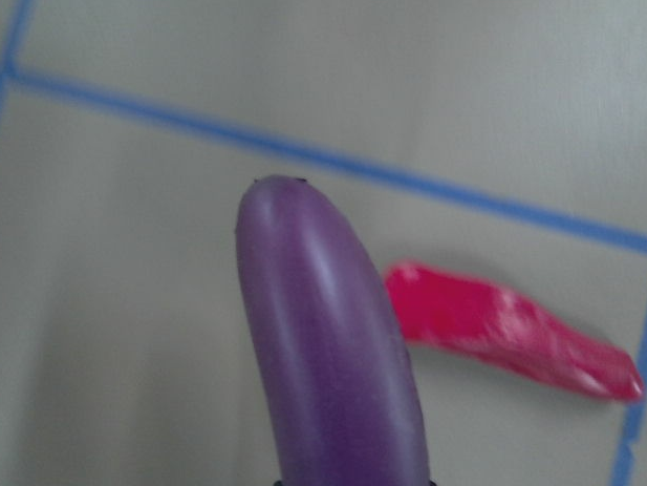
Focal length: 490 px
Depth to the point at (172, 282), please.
28.4 centimeters
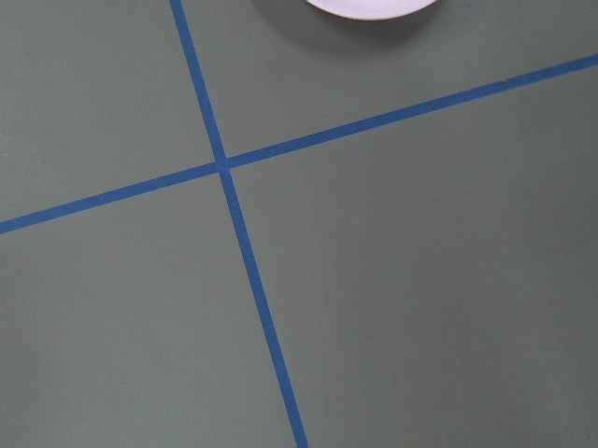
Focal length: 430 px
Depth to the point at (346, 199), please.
40.1 centimeters
